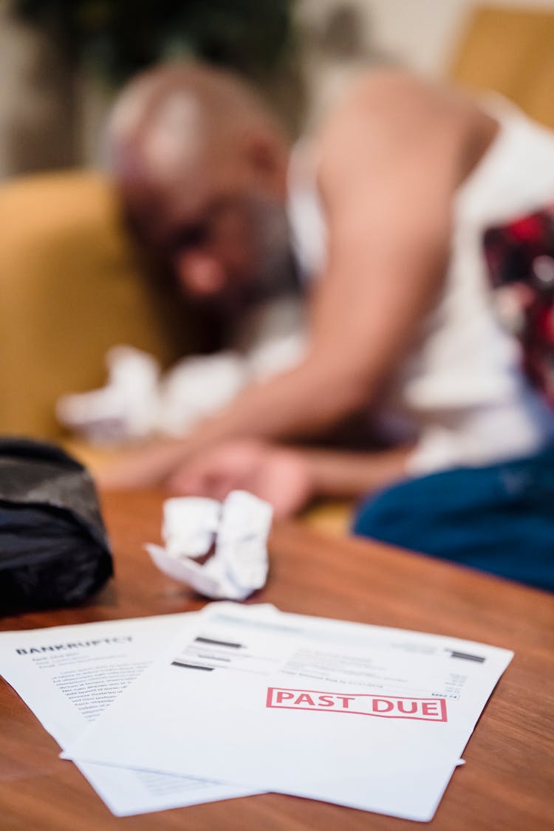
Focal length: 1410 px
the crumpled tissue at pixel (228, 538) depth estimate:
106 cm
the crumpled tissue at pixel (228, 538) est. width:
9 cm
